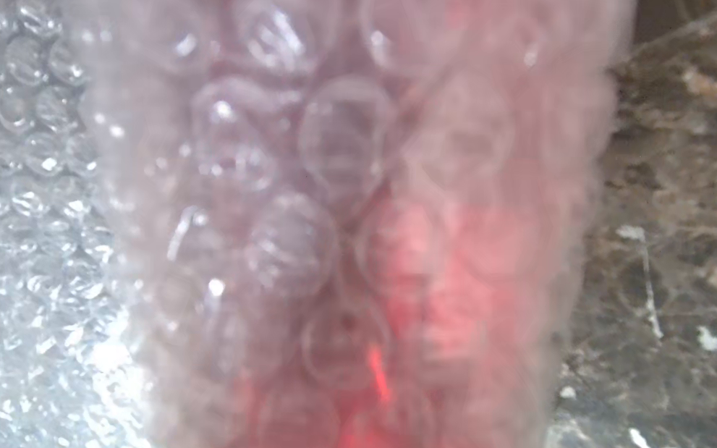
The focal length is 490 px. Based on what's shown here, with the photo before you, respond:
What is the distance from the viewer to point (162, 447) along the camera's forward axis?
0.449 ft

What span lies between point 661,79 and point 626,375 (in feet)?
0.189

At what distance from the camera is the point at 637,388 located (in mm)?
107

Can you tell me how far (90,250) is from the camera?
4.84 inches

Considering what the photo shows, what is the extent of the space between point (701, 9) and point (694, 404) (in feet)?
0.245

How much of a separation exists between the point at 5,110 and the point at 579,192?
13.2 centimetres

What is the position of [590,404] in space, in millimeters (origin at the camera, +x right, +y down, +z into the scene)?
(52, 38, 109)

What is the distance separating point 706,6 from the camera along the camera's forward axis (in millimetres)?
86

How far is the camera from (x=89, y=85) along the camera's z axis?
0.110 m

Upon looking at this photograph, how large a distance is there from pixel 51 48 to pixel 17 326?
74mm

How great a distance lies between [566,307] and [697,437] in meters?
0.041

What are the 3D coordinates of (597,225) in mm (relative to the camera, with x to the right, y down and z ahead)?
(48, 1, 99)

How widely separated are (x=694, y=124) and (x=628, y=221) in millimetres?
20

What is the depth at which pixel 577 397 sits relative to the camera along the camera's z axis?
0.360ft

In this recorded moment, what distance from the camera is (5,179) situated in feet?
0.401

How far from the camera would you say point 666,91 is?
90 mm

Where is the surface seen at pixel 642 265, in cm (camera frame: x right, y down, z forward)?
(5.7, 0.8, 9.9)

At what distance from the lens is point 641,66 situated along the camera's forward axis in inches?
3.54
